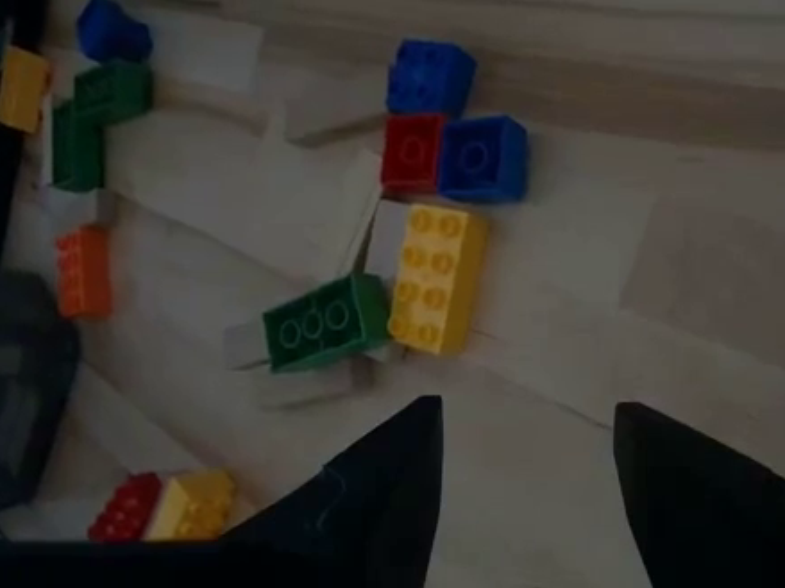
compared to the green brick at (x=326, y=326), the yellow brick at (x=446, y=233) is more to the right in this shot.
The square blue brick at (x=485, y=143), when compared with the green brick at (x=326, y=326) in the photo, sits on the right.
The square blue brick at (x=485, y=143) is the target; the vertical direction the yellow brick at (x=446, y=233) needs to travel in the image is up.
